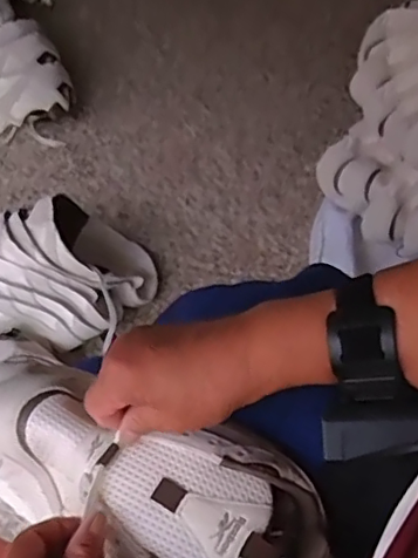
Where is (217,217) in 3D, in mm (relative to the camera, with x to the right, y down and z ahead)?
(13, -94, 1042)

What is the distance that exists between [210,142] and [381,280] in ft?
2.64

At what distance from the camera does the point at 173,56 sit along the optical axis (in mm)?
1232

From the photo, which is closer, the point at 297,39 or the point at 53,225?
the point at 53,225

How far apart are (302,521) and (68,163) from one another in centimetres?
84.6

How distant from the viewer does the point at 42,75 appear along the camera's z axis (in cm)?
110.5

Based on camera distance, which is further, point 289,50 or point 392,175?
point 289,50

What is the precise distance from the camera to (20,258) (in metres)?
0.87

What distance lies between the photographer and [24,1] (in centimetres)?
131.3

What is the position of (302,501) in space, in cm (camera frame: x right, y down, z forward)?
(6.1, 14.4, 42.0)

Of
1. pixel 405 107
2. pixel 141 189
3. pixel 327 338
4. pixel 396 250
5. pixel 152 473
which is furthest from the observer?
pixel 141 189

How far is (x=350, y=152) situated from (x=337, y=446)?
2.175 feet

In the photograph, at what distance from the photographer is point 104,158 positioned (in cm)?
112.2

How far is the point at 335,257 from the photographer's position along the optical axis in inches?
39.01

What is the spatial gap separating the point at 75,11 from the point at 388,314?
1.19 m

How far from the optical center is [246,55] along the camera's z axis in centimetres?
121.3

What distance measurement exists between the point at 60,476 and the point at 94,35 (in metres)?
1.09

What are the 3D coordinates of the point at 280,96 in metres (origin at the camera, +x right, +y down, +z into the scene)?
(0.123, -0.309, 1.155)

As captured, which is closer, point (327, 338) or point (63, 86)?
point (327, 338)

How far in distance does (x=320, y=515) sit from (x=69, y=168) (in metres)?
0.84

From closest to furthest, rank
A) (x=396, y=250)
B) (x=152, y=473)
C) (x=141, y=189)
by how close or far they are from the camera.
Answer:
(x=152, y=473)
(x=396, y=250)
(x=141, y=189)

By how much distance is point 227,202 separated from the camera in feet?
3.47

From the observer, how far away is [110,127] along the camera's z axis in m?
1.16
